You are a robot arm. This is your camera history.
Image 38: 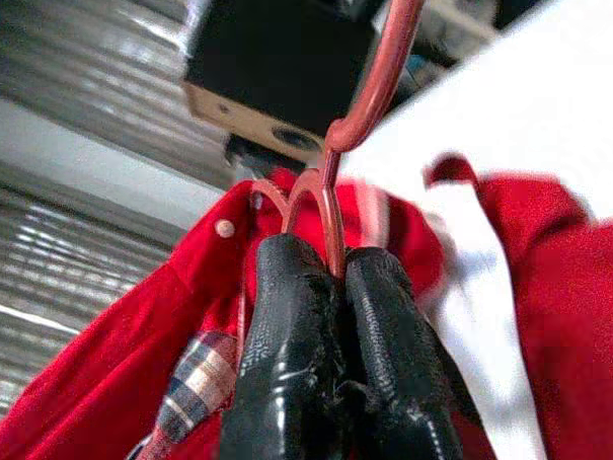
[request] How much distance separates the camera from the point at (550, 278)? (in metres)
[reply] 0.192 meters
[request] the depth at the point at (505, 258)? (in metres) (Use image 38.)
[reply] 0.210 meters
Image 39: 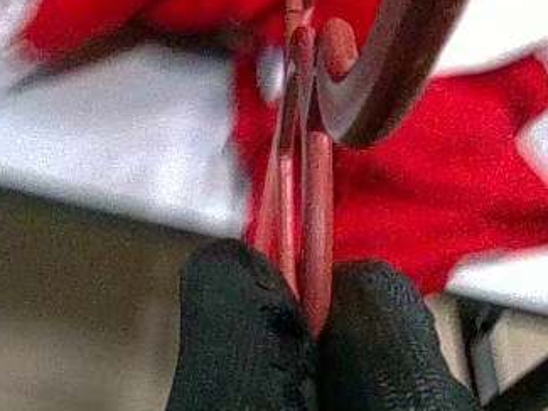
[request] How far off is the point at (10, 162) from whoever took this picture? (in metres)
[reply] 0.251 meters
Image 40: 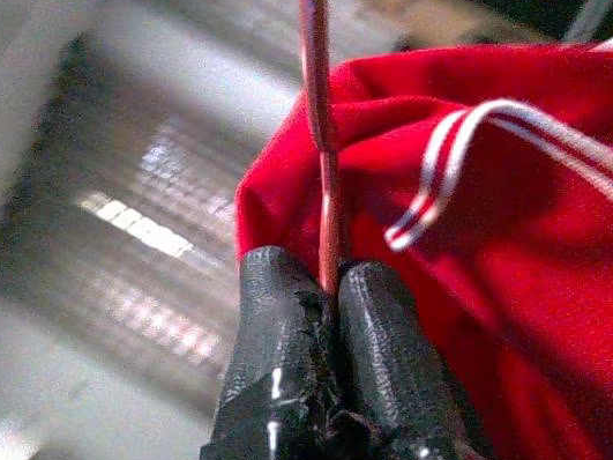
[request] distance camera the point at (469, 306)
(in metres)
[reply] 0.120 meters
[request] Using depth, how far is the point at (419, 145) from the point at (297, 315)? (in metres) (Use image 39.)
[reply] 0.252 meters
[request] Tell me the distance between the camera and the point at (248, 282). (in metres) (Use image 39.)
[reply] 0.077 meters
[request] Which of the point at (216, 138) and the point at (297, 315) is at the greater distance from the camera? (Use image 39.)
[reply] the point at (216, 138)
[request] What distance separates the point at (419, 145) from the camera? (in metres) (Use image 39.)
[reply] 0.314 meters
